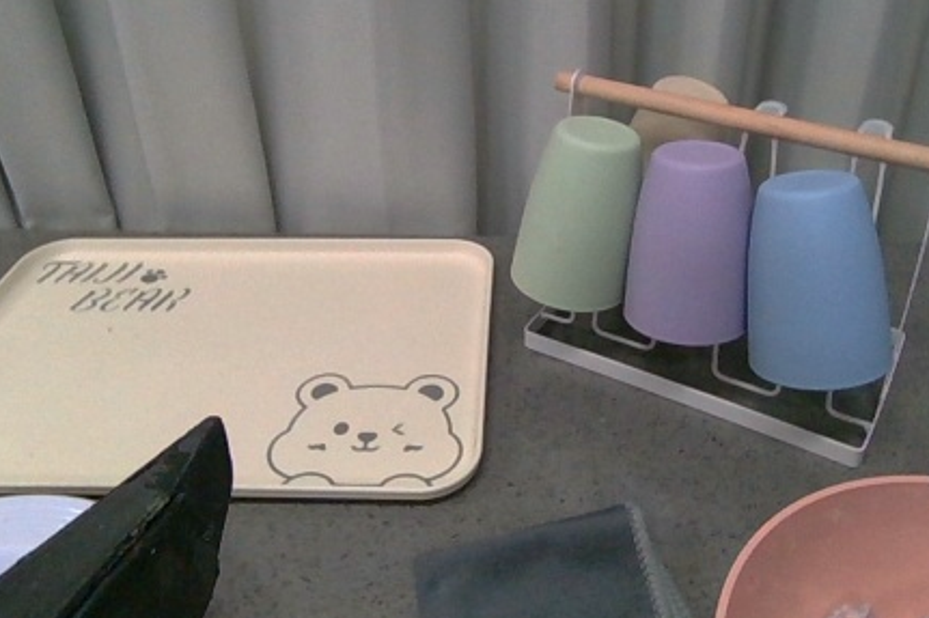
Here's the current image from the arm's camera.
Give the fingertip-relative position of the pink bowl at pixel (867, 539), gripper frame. It needs 14.7 cm to the right, 21.6 cm down and 17.4 cm forward.
